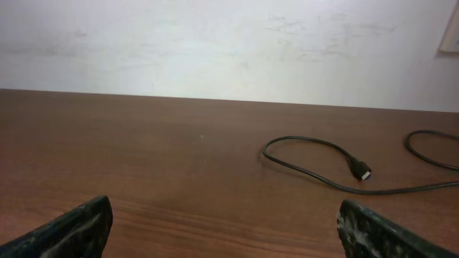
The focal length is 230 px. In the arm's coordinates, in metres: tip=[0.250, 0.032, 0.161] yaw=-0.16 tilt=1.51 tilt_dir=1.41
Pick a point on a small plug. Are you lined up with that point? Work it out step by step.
Small plug: at (361, 170)
Spot straight below the gripper: below the picture
Error right in the picture ≈ 0.201 m
Error up in the picture ≈ 0.217 m
Picture right, in the arm's axes = (cos(yaw), sin(yaw)) = (cos(-0.16), sin(-0.16)) = (0.987, -0.159)
Picture up, in the arm's axes = (-sin(yaw), cos(yaw)) = (0.159, 0.987)
Move = error right × picture right + error up × picture up = 0.201 × (0.987, -0.159) + 0.217 × (0.159, 0.987) = (0.233, 0.182) m
New position = tip + move = (0.250, 0.032) + (0.233, 0.182) = (0.483, 0.214) m
Length of the move = √(0.233² + 0.182²) = 0.296 m
Lined up (within 0.02 m)? 0.296 ≥ 0.02, so no
